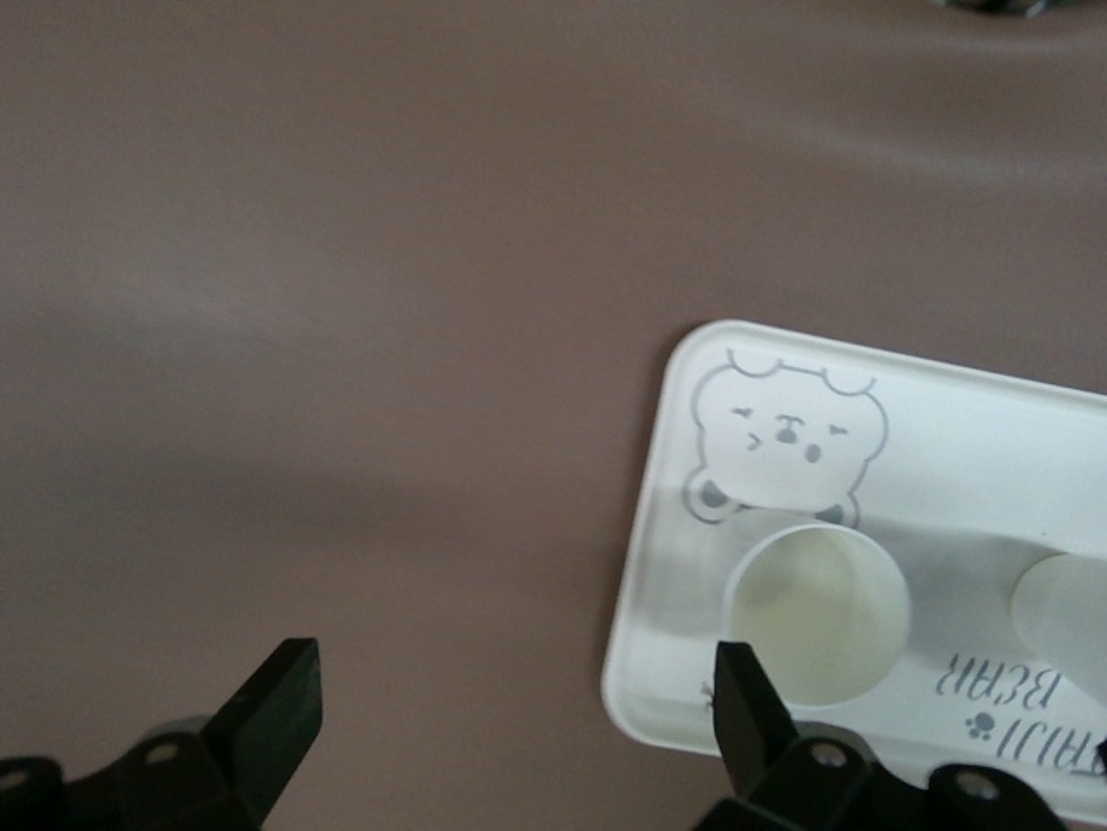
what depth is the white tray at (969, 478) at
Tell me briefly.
I'd estimate 34.9 cm.
